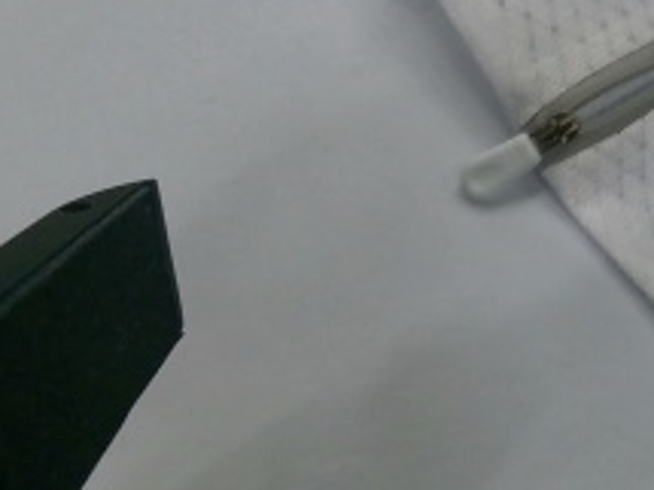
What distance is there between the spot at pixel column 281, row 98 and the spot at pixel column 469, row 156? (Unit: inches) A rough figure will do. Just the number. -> 2
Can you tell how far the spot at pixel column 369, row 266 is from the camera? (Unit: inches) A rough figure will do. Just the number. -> 6
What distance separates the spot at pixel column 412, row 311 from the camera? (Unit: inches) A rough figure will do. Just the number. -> 6
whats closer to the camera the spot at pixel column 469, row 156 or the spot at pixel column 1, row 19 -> spot at pixel column 469, row 156
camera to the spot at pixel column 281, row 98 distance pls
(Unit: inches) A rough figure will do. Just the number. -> 7
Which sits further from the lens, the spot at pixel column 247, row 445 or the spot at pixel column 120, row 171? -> spot at pixel column 120, row 171
